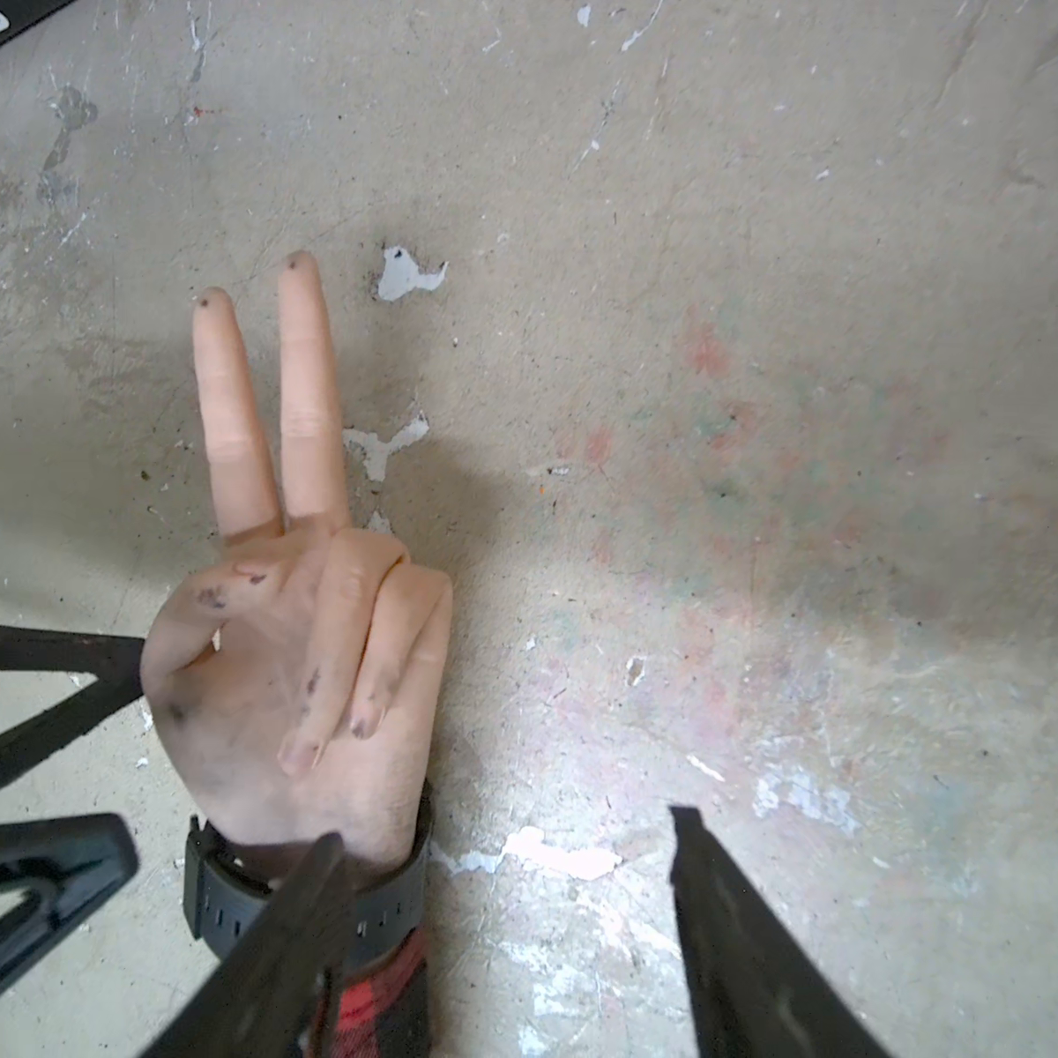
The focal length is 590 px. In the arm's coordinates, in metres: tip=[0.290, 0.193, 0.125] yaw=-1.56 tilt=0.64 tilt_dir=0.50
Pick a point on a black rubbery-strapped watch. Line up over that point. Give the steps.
Black rubbery-strapped watch: at (227, 897)
Where the gripper would land: (622, 716)
Offset right in the picture ≈ -0.102 m
Offset up in the picture ≈ -0.042 m
Picture right, in the arm's axes = (cos(yaw), sin(yaw)) = (cos(-1.56), sin(-1.56)) = (0.011, -1.000)
Picture up, in the arm's axes = (-sin(yaw), cos(yaw)) = (1.000, 0.011)
Move = offset right * picture right + offset up * picture up = -0.102 * (0.011, -1.000) + (-0.042) * (1.000, 0.011) = (-0.043, 0.102) m
New position = tip + move = (0.290, 0.193) + (-0.043, 0.102) = (0.247, 0.295) m
Distance to move = sqrt((-0.043)^2 + 0.102^2) = 0.111 m
Already lined up (within 0.02 m)? 0.111 >= 0.02, so no
